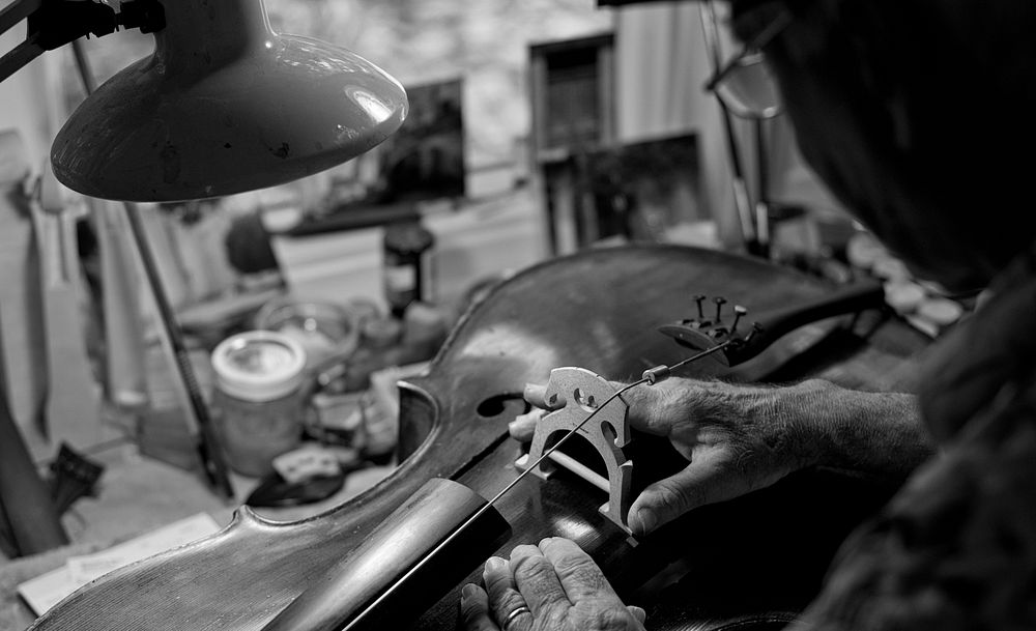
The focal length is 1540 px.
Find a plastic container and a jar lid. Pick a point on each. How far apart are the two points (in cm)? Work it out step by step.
Plastic container: pixel (258, 398), depth: about 138.5 cm
Jar lid: pixel (258, 365), depth: about 141.2 cm
Offset in the image plane: about 2.9 cm
Depth offset = 141.2 - 138.5 = 2.7 cm
Total distance = sqrt(offset in the image plane^2 + depth offset^2) = sqrt(2.9^2 + 2.7^2) = 4.0 cm
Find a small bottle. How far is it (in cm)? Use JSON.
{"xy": [404, 264], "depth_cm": 152.8}
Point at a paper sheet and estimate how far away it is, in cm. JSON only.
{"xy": [111, 561], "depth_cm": 120.5}
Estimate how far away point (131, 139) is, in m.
0.89
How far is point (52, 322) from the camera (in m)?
1.39
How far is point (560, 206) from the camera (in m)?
1.56
